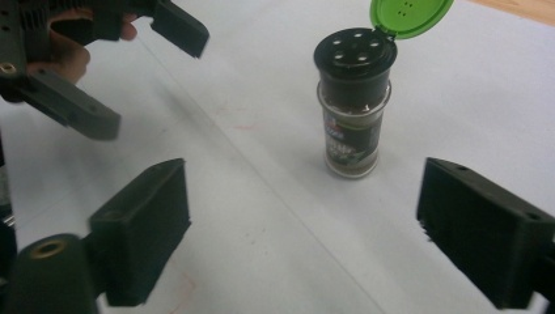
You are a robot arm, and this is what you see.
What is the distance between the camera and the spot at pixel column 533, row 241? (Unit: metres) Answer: 0.062
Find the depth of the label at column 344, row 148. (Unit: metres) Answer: 0.188
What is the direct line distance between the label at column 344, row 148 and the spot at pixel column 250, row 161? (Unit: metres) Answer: 0.090
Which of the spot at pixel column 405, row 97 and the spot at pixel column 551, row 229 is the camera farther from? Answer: spot at pixel column 405, row 97
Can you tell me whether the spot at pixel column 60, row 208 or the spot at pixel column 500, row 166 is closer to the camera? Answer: spot at pixel column 500, row 166
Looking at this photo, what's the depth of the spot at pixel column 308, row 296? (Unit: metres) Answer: 0.181
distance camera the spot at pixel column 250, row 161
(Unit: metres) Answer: 0.247
